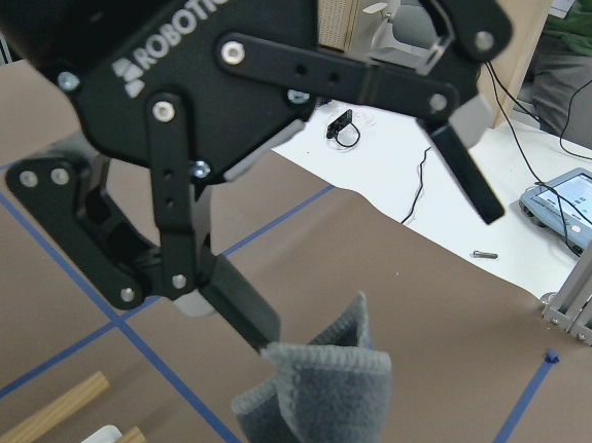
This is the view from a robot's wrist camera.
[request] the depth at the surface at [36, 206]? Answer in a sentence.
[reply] The surface at [36, 206] has a depth from the camera of 0.154 metres.
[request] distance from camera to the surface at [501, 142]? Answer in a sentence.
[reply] The image puts the surface at [501, 142] at a depth of 1.144 metres.
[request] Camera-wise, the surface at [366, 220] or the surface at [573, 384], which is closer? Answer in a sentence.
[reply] For the surface at [366, 220] versus the surface at [573, 384], closer to the camera is the surface at [573, 384].
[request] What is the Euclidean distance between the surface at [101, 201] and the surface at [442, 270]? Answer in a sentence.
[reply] The vector from the surface at [101, 201] to the surface at [442, 270] has a length of 0.565 metres.
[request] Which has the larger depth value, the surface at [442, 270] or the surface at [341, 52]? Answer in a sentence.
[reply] Between the surface at [442, 270] and the surface at [341, 52], the more distant from the lens is the surface at [442, 270].
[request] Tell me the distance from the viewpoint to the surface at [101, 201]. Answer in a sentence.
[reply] The range from the camera to the surface at [101, 201] is 0.164 metres.
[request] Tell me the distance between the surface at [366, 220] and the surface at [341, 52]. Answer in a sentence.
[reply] The distance of the surface at [366, 220] from the surface at [341, 52] is about 0.602 metres.
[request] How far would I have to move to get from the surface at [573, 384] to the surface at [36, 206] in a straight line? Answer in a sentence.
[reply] The direct distance between the surface at [573, 384] and the surface at [36, 206] works out to 0.576 metres.
